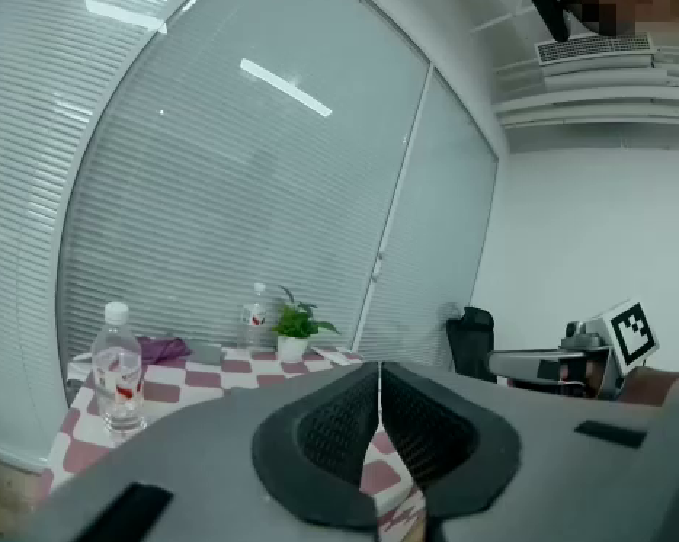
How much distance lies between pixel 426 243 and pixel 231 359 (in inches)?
42.41

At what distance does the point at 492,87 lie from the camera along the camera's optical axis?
1298mm

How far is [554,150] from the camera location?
122.7 centimetres

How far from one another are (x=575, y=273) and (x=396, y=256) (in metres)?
1.396

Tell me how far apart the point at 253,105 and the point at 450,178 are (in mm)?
1158

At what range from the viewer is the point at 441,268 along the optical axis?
51.02 inches

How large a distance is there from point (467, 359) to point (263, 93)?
1.804 m

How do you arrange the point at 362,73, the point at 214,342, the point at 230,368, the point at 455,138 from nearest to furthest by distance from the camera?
1. the point at 230,368
2. the point at 214,342
3. the point at 362,73
4. the point at 455,138

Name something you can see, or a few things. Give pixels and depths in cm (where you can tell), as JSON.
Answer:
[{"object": "plant", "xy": [294, 324], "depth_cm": 68.8}, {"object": "bottle", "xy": [117, 371]}]

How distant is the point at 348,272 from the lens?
936mm

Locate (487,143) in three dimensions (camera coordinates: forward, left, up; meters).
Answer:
(1.388, -1.216, 1.079)

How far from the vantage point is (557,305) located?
1.098 metres

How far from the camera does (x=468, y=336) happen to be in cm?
139.0

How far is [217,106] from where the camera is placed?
1.812 feet

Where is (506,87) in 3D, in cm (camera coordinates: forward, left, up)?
(128.3, -152.3, 175.1)

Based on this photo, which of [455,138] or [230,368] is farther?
[455,138]

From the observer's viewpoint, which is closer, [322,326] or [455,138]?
[322,326]

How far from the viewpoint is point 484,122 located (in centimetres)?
128.2
